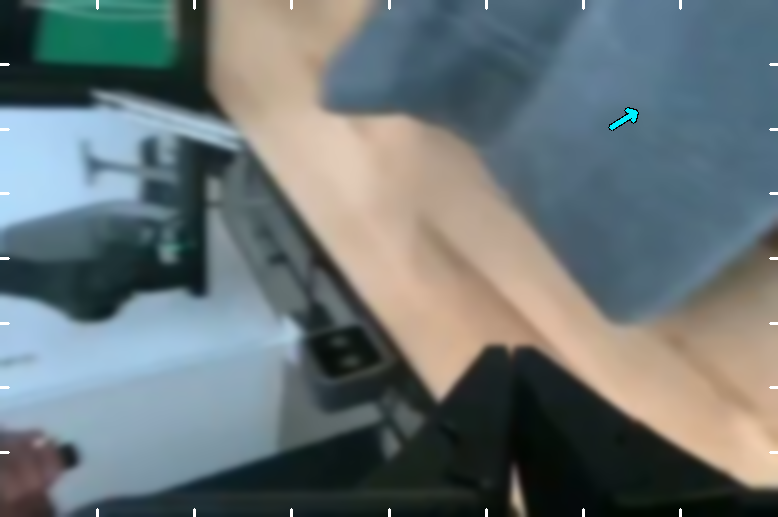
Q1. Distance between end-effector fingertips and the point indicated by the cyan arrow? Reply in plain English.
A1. About 0.079m straight-line.

